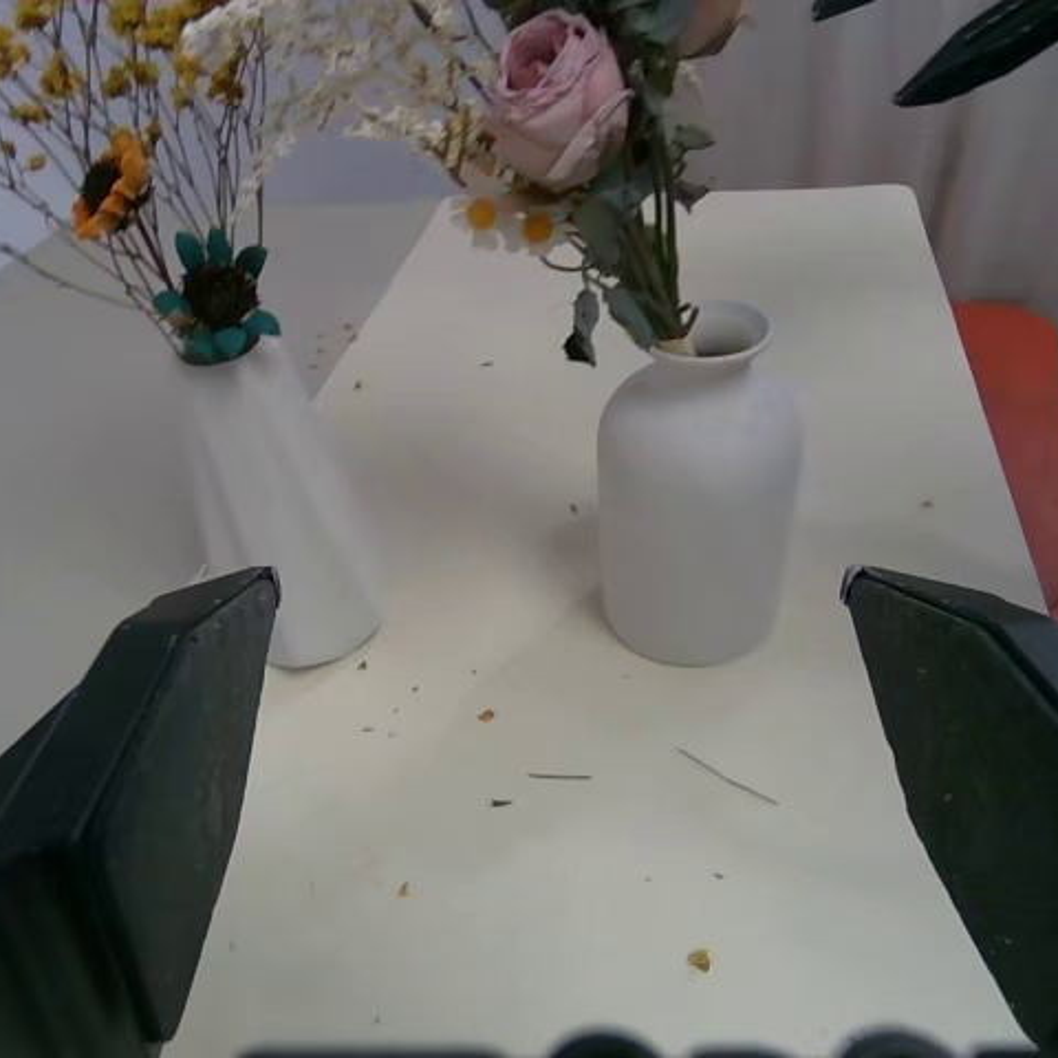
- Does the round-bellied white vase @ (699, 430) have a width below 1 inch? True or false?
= False.
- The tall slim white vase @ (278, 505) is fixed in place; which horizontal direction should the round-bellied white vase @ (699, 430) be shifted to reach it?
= left
